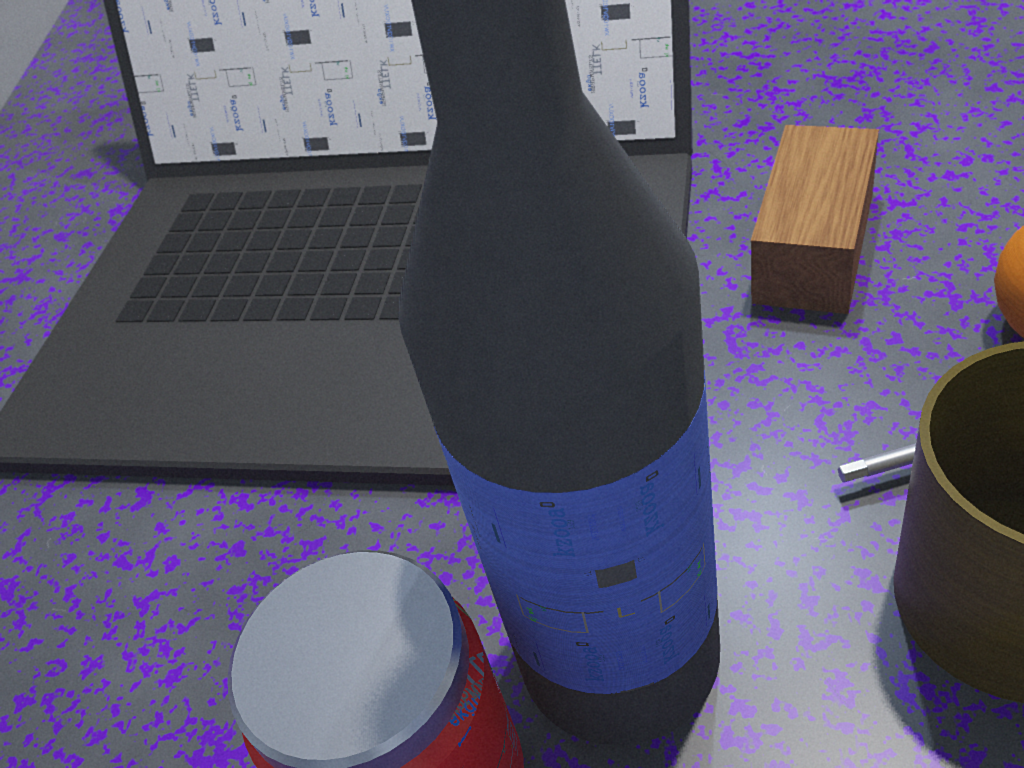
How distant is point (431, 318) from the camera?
9.50 inches

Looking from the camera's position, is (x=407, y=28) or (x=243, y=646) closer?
(x=243, y=646)

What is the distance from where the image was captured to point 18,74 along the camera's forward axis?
7.290 feet

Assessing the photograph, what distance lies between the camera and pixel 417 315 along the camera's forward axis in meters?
0.247

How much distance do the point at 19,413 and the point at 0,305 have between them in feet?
0.388

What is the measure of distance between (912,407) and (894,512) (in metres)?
0.057

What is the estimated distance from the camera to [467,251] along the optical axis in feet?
0.742

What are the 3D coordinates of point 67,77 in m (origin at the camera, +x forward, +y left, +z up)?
(0.802, 0.343, 0.236)

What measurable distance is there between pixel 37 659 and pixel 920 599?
13.87 inches

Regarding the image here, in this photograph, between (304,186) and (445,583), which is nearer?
(445,583)

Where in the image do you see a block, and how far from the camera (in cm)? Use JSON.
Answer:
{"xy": [814, 218], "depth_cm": 48.1}

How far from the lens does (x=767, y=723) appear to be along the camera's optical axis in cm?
36.5

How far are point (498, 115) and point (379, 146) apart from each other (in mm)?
424

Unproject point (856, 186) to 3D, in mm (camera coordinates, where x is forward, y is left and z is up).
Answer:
(491, -163, 93)

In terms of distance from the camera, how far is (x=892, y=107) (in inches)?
23.39

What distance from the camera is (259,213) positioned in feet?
1.999

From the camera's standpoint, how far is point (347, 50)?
0.595 m
